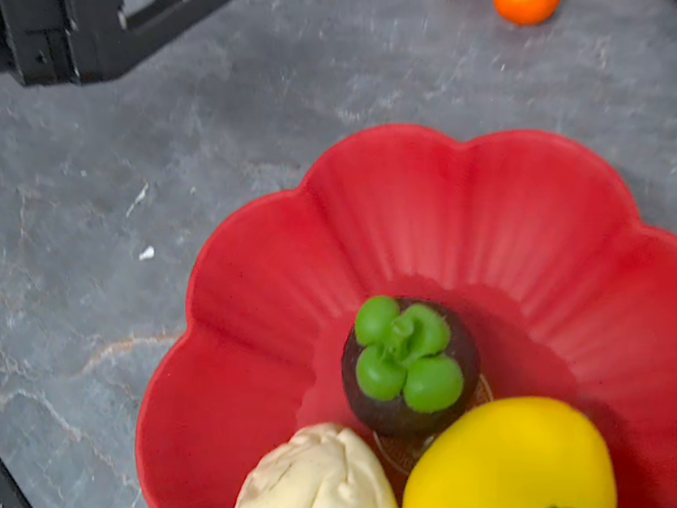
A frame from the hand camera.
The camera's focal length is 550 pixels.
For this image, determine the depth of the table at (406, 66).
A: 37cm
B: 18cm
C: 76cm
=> A
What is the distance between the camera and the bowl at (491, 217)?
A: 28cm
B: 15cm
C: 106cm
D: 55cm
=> A
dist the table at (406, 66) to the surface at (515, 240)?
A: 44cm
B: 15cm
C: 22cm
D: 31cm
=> B
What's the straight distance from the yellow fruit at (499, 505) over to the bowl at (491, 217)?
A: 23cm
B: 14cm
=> B
